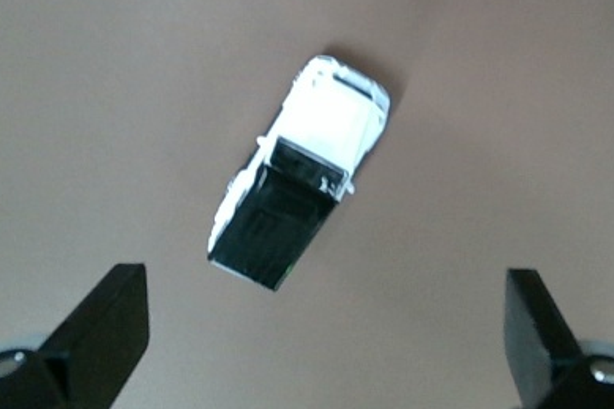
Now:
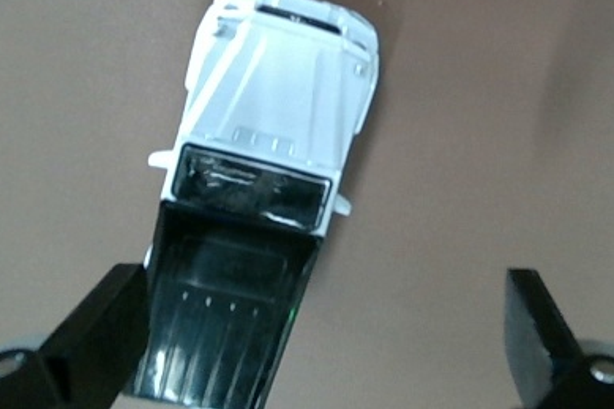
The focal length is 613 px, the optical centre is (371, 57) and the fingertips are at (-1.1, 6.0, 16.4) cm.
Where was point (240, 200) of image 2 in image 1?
[301, 172]
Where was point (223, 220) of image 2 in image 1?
[290, 180]
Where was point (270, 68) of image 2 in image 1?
[332, 109]
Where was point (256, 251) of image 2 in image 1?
[303, 200]
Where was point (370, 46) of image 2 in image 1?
[385, 108]
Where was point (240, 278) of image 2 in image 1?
[291, 212]
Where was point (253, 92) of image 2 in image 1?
[319, 119]
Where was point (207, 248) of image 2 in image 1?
[279, 193]
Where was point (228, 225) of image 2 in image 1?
[292, 183]
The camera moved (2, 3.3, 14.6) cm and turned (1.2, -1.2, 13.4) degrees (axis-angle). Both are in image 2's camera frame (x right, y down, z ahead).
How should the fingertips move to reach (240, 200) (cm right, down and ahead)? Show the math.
Match in image 1: (301, 172)
Lens distortion: small
With the camera's turn undone = (301, 172) rotated by (-1.2, 1.2, -13.4) degrees = (344, 197)
Parallax in x = 344 - 240 = 104 px
Pixels from centre = 344 - 371 = -27 px
Depth = (focal length * move right - pixels from centre * move ahead) / parallax = (613 * 2 - (-27) * 14.6) / 104 = (1226 - (-394.2)) / 104 = 1620.2 / 104 = 15.6 cm
Right of the camera = (x - centre x) * depth / focal length = (240 - 371) * 15.6 / 613 = -3.3 cm
Down from the camera = (y - centre y) * depth / focal length = (200 - 57) * 15.6 / 613 = 3.6 cm
From the fingertips = (right, down, depth) - fingertips = (-3.3, 3.6, 15.6) - (-1.1, 6.0, 16.4) = (-2.2, -2.4, -0.8) cm
Would closing now pinch that exact spot? no
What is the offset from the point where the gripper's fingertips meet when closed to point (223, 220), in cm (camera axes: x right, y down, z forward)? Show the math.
Match in image 1: (290, 180)
Lens distortion: small
With the camera's turn undone = (290, 180) rotated by (-1.2, 1.2, -13.4) degrees = (335, 207)
Parallax in x = 335 - 223 = 112 px
Pixels from centre = 335 - 371 = -36 px
Depth = (focal length * move right - pixels from centre * move ahead) / parallax = (613 * 2 - (-36) * 14.6) / 112 = (1226 - (-525.6)) / 112 = 1751.6 / 112 = 15.6 cm
Right of the camera = (x - centre x) * depth / focal length = (223 - 371) * 15.6 / 613 = -3.8 cm
Down from the camera = (y - centre y) * depth / focal length = (220 - 57) * 15.6 / 613 = 4.1 cm
From the fingertips = (right, down, depth) - fingertips = (-3.8, 4.1, 15.6) - (-1.1, 6.0, 16.4) = (-2.7, -1.9, -0.8) cm
Would closing now pinch that exact spot? no
